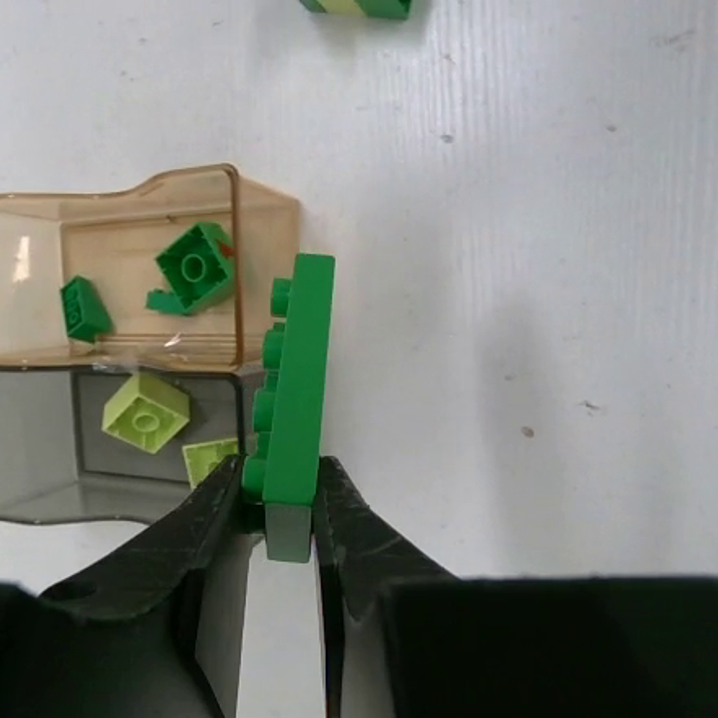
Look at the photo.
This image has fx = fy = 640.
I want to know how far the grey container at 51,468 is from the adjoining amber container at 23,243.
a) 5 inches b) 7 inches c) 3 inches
a

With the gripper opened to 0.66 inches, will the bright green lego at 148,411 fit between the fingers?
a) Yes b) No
b

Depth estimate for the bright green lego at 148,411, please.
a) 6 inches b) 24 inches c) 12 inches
c

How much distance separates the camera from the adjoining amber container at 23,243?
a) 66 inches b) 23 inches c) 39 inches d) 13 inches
d

